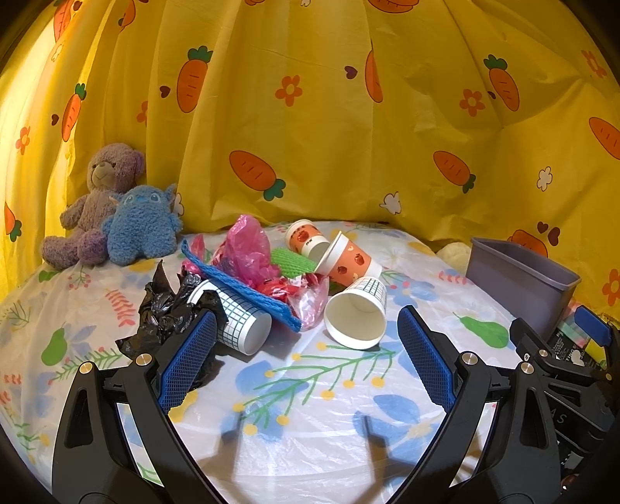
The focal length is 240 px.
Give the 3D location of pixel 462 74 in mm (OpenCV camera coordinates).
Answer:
(419, -463, 398)

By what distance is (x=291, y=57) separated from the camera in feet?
1.44

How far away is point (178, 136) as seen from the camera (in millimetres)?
475

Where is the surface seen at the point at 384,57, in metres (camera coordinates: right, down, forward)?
(0.203, -0.495, 0.444)

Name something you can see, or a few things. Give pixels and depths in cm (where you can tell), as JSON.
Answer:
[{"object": "floral tablecloth", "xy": [310, 395], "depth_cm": 18.4}, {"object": "black plastic bag", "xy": [166, 311], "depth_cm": 22.3}, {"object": "grid-pattern paper cup", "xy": [358, 316], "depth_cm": 24.0}, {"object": "pink plastic bag", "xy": [247, 247], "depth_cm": 29.6}, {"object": "purple bear", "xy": [97, 201]}, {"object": "yellow carrot-print curtain", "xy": [330, 117], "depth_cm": 45.7}]

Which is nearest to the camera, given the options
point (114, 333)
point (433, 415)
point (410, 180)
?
point (433, 415)

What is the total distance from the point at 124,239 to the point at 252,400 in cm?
42.0

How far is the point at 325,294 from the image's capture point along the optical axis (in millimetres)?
289

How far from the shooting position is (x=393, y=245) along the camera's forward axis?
482mm

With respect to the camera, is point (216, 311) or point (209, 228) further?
point (209, 228)

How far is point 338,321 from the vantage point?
253 millimetres

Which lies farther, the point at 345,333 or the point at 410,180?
the point at 410,180

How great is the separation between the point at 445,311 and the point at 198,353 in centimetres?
32.8

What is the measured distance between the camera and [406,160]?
21.56 inches

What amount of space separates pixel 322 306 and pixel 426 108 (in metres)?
0.60

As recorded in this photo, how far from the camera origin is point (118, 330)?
22.8cm

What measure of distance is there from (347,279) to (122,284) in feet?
1.28

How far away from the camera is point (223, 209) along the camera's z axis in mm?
525
